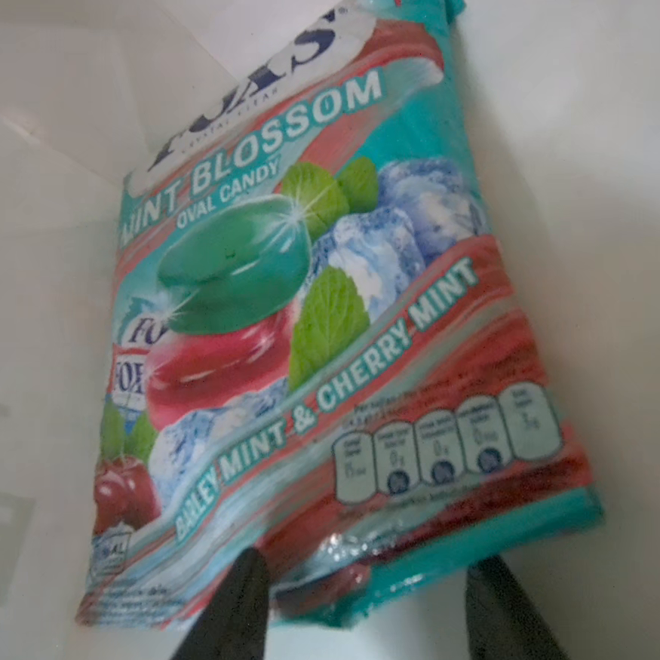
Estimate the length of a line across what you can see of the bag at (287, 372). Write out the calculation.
Actual size ≈ 13.0 cm
Opposite edges: (215, 107), (354, 619)
Apparent size = √((354 − 215)² + (619 − 107)²) = 531 px
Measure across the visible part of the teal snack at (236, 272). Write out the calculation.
Actual size ≈ 3.1 cm
Opposite edges: (221, 210), (249, 325)
Apparent size = √((249 − 221)² + (325 − 210)²) = 118 px
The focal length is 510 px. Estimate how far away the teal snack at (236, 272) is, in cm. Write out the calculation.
Distance from the camera = focal length × actual size ÷ apparent size = 510 × 3.1 ÷ 118 = 13.4 cm
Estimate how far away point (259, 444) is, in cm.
11.5
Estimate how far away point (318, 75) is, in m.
0.13
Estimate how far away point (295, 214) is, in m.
0.12
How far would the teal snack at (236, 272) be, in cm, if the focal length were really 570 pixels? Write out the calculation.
Distance from the camera = focal length × actual size ÷ apparent size = 570 × 3.1 ÷ 118 = 15.0 cm
